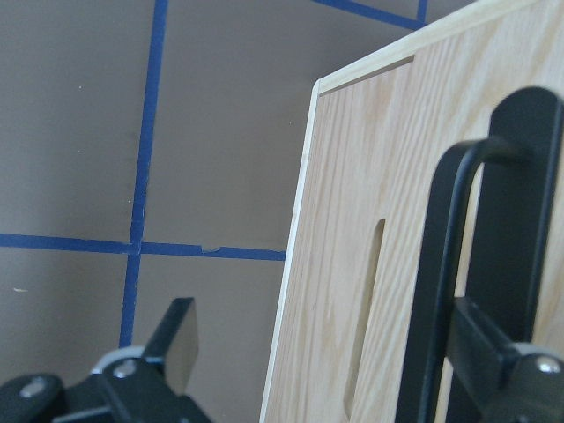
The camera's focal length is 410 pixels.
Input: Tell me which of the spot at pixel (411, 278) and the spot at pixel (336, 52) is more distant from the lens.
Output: spot at pixel (336, 52)
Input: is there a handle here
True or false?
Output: True
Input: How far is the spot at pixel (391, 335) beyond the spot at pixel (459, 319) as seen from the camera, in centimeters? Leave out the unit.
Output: 7.9
